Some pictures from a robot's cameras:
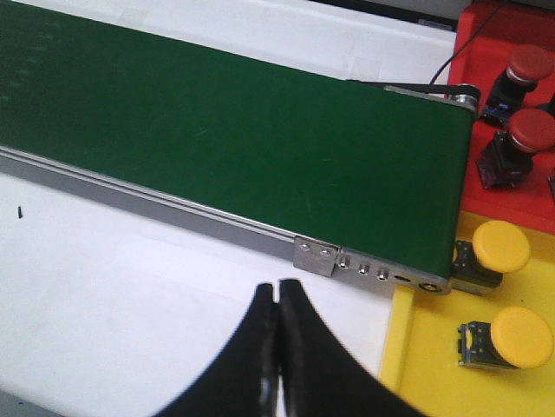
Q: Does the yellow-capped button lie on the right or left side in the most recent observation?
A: right
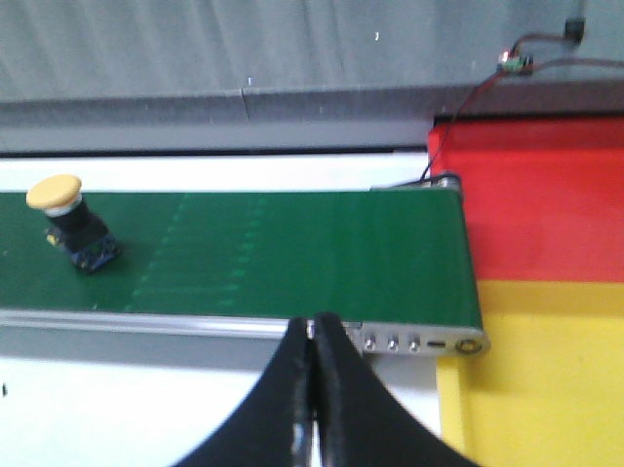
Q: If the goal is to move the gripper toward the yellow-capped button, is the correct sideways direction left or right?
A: left
